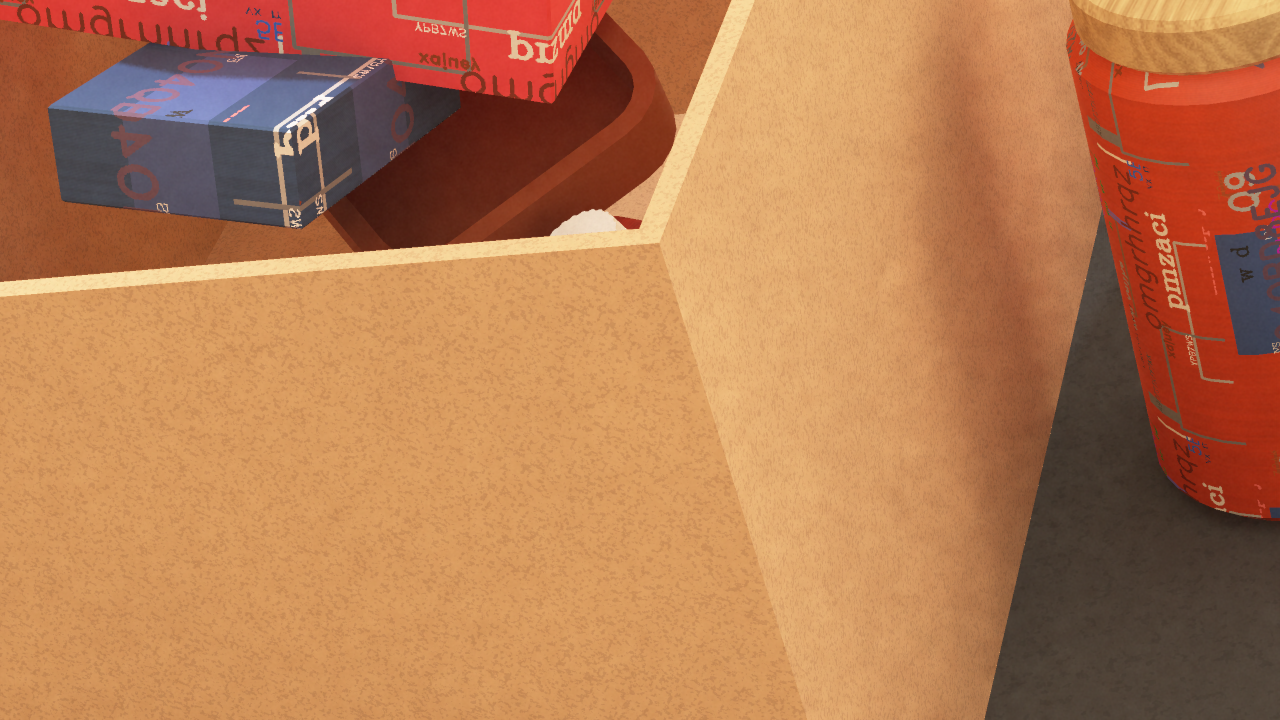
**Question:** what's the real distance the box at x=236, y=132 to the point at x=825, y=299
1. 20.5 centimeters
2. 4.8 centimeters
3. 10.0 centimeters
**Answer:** 1

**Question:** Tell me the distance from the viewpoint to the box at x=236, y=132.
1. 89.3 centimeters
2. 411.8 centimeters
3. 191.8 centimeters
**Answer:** 1

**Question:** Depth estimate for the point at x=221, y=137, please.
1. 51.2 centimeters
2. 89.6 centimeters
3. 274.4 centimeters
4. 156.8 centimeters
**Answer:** 2

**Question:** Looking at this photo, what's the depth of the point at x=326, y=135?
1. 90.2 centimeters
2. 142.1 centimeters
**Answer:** 1

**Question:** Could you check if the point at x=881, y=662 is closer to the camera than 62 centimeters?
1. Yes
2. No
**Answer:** 2

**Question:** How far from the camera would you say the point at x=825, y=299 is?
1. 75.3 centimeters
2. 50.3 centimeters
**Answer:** 1

